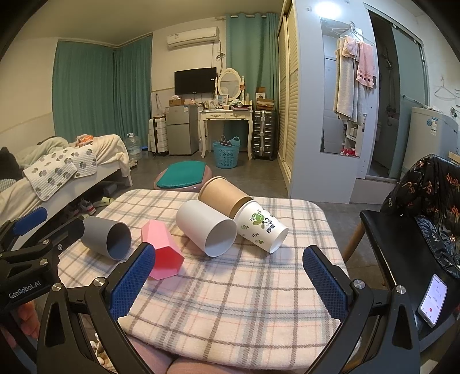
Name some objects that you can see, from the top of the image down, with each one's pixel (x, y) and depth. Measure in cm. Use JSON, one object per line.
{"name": "black television", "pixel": [192, 81], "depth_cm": 244.8}
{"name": "gray mini refrigerator", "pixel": [182, 125], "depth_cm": 251.3}
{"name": "gray mini refrigerator", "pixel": [264, 135], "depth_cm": 232.6}
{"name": "blue plastic basket", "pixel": [226, 157], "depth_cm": 209.7}
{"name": "green cushioned stool", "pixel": [190, 175], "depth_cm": 73.1}
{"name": "brown paper cup", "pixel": [217, 193], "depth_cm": 34.8}
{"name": "white cup", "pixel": [254, 223], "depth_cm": 28.8}
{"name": "white cup", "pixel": [214, 233], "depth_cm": 30.2}
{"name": "gray cup", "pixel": [111, 239], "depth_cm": 29.0}
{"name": "pink plastic cup", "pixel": [169, 259], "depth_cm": 23.8}

